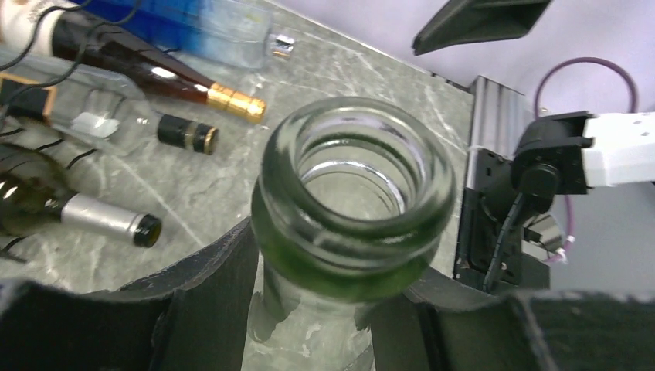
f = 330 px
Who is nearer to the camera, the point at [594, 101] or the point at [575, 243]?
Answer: The point at [575, 243] is nearer the lens.
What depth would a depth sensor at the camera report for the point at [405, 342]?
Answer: 0.068 meters, roughly.
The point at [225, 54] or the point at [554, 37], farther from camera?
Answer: The point at [554, 37] is further away.
